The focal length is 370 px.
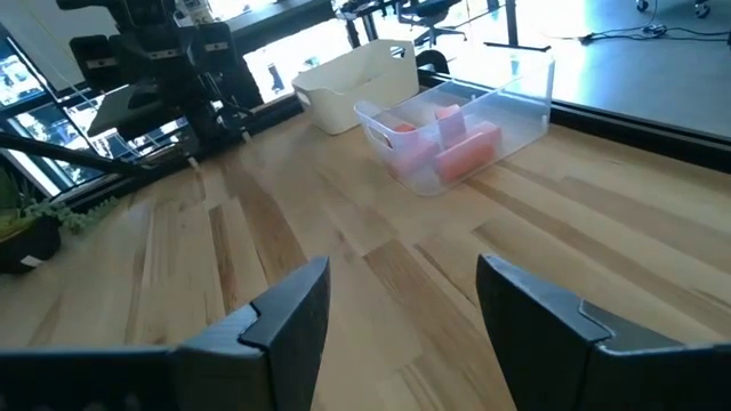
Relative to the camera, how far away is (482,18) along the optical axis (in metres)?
4.021

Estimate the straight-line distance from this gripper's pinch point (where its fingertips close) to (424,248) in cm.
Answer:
23.2

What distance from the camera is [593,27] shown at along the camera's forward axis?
10.097ft

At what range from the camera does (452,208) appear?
37.1cm

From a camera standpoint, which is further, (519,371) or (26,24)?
(26,24)

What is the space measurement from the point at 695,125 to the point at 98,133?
234.9 cm

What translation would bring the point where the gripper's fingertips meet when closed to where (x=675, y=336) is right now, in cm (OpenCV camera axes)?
(16.8, 5.7, 10.7)

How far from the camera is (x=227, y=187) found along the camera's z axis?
564mm

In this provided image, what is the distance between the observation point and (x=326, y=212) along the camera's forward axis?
1.412 ft

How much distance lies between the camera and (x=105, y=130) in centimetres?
92.2

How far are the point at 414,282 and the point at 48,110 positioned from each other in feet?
12.853

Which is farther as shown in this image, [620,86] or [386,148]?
[620,86]

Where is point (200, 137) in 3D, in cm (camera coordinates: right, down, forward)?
(-32.2, -13.1, 68.9)

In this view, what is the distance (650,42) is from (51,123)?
4672mm

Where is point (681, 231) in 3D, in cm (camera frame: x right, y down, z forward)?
(22.8, 1.8, 27.2)

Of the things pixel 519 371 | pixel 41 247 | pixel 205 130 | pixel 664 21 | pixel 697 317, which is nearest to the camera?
pixel 519 371

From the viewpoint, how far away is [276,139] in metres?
0.670

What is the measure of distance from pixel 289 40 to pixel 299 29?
1.97 inches

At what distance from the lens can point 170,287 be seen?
0.402m

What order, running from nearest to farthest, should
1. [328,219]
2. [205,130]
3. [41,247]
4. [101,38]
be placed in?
1. [328,219]
2. [101,38]
3. [41,247]
4. [205,130]

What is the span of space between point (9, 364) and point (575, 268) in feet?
0.993

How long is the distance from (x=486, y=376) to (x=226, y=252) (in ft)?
1.020

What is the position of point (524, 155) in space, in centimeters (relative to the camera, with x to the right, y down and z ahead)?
(16.7, -5.7, 40.6)

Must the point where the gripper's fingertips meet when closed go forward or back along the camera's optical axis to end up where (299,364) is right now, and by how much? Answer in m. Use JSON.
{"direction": "back", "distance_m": 0.033}

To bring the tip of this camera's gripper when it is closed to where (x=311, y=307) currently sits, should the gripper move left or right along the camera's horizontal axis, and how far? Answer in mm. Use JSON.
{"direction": "left", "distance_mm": 24}

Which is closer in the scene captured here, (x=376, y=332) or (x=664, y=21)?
(x=376, y=332)

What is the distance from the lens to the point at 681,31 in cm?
256.6
